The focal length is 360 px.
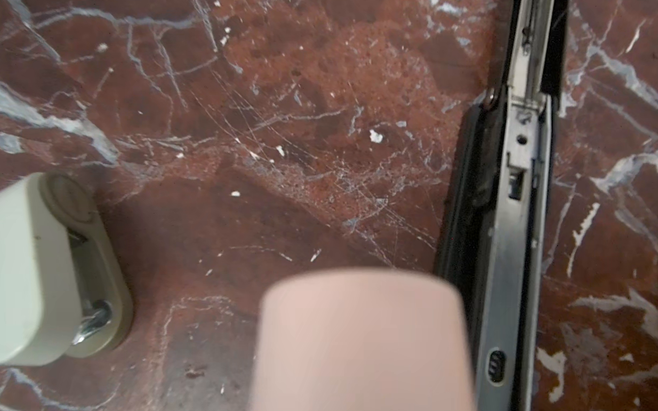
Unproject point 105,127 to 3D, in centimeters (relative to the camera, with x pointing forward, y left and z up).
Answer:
(16.9, 10.1, 3.4)

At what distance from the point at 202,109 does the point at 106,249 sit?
6.7 centimetres

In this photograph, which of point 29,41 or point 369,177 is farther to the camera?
point 29,41

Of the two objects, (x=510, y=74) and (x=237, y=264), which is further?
(x=237, y=264)

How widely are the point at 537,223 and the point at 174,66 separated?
0.548ft

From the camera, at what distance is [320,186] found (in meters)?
0.154

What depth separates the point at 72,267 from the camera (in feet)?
0.432

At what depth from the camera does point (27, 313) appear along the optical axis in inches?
4.55

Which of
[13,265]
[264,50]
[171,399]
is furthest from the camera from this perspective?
[264,50]

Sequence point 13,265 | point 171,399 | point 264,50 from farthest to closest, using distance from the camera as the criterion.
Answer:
point 264,50 → point 171,399 → point 13,265

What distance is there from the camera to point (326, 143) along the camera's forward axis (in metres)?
0.158

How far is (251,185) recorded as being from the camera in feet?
0.516

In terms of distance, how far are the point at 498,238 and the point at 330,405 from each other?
7.6 centimetres

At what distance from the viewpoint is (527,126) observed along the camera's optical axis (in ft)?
0.407

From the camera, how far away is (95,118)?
17.0 cm

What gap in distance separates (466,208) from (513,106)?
0.039 m

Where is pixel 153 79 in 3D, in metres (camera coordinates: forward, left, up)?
(0.172, 0.082, 0.056)

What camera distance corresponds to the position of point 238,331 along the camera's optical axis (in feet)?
0.479

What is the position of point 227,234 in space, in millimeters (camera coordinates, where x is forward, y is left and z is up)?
(154, 42, -11)

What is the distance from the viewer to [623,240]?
139 millimetres

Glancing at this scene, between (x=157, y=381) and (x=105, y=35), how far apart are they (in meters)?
0.151

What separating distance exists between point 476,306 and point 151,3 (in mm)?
196

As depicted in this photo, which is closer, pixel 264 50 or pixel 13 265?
pixel 13 265
